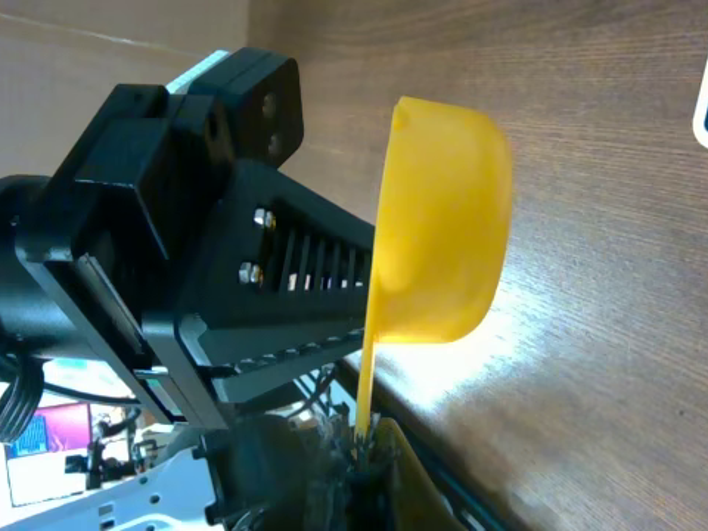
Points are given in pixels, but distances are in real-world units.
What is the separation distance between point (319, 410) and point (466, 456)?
16.8 centimetres

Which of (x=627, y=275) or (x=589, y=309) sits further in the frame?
(x=589, y=309)

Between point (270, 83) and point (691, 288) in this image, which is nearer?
point (270, 83)

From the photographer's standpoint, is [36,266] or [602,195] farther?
[602,195]

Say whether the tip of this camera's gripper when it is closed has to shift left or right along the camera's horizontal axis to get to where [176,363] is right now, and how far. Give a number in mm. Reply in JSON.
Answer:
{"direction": "left", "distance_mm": 51}

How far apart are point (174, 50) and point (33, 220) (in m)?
0.760

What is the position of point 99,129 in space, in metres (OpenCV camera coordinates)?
(-0.065, -0.035, 0.123)

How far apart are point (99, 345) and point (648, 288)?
248mm

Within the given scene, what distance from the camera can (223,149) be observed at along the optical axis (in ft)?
0.484

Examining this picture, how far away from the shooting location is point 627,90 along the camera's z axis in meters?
0.249

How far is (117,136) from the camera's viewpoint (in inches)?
4.77

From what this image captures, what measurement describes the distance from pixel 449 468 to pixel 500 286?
0.517 feet

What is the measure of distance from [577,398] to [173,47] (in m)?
0.757

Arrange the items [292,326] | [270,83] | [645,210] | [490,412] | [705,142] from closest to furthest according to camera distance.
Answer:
[292,326] < [270,83] < [705,142] < [645,210] < [490,412]

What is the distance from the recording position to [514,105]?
12.44 inches

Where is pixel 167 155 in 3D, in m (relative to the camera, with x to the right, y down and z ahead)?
(-0.048, -0.029, 0.125)

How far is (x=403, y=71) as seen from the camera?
42.3cm

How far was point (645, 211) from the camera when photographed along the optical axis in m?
0.242

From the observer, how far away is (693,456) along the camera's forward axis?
8.84 inches

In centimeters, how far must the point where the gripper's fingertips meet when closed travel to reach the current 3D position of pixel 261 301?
5.0

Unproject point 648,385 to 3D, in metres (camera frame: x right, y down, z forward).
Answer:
(0.153, 0.062, 0.243)

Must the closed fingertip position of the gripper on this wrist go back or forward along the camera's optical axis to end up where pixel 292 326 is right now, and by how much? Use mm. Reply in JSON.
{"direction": "forward", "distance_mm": 34}

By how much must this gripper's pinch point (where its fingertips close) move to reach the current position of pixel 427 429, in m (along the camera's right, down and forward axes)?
(0.060, 0.105, 0.309)

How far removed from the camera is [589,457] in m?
0.273

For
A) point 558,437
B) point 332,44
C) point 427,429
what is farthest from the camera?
point 332,44

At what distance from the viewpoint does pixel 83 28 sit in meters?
0.696
